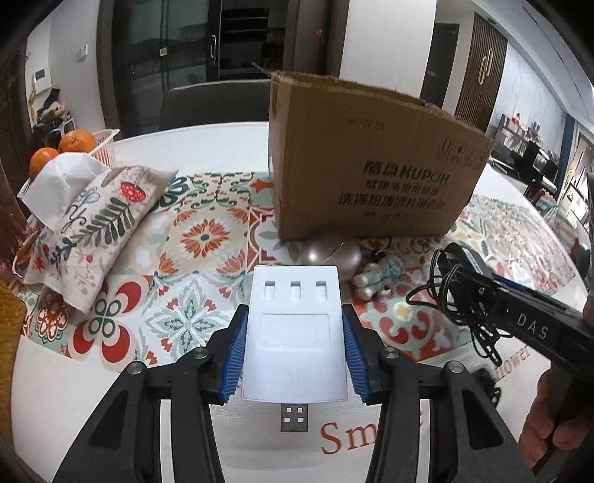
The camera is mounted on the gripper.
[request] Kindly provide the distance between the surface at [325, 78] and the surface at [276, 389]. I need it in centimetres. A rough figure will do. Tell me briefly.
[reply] Close to 31 centimetres.
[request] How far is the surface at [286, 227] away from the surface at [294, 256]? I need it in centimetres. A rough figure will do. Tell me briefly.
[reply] Approximately 3 centimetres.
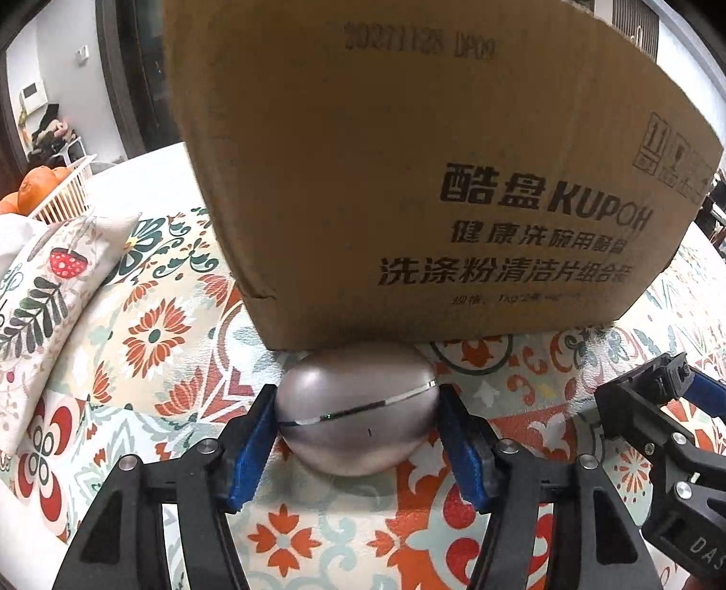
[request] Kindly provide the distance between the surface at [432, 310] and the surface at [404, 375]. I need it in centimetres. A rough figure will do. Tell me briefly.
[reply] Close to 3 centimetres.
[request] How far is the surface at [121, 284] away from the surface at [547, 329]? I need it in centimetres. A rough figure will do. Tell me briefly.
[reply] Approximately 30 centimetres.
